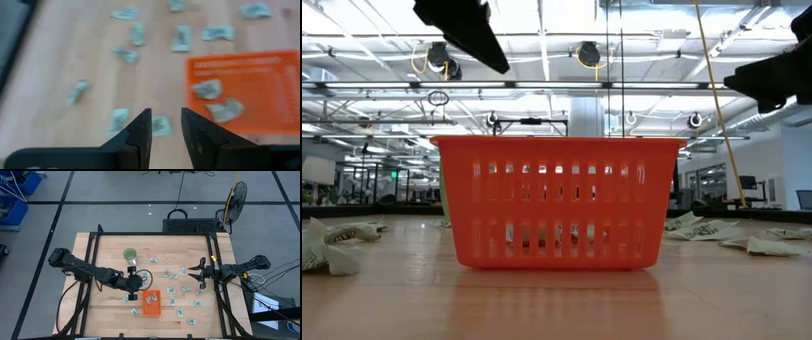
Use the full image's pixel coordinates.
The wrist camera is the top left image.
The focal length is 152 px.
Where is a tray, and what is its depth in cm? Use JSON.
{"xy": [243, 89], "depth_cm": 25.4}
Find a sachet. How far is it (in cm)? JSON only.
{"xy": [160, 126], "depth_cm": 26.1}
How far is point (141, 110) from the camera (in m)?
0.284
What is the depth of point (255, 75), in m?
0.257
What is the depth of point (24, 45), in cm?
42.3
